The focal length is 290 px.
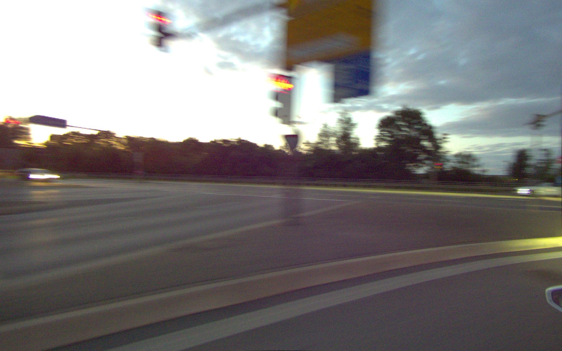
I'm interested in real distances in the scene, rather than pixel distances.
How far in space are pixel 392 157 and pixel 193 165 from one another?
35.1 metres

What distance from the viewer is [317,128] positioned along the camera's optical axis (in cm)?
4957

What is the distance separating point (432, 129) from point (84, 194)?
138 feet

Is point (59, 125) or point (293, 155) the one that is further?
point (59, 125)

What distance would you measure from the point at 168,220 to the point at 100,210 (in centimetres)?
450

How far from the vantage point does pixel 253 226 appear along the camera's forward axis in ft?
26.0

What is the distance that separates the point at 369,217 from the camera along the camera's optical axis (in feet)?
29.2

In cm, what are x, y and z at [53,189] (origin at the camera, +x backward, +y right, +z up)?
(-2079, -1660, -83)

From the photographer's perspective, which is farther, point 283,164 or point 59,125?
point 283,164

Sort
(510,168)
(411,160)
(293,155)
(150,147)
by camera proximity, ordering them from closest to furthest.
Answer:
(293,155), (411,160), (510,168), (150,147)

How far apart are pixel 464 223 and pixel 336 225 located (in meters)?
3.83

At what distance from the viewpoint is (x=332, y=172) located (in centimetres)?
4514

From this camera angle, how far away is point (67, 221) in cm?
863

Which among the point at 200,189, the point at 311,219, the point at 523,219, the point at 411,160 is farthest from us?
the point at 411,160

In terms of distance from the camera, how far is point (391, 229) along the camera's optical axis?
686 centimetres

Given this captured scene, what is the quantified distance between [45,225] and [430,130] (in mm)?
41436

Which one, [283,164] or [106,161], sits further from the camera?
[106,161]

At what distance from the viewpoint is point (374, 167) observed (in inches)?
1790

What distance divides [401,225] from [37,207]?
13286 millimetres

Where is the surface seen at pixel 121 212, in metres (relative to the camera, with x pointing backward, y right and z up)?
(-10.66, -5.99, -1.24)

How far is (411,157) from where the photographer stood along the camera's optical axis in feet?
130

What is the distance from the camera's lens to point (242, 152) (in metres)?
53.8

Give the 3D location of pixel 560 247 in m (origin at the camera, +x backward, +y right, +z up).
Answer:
(-6.31, 6.07, -1.46)
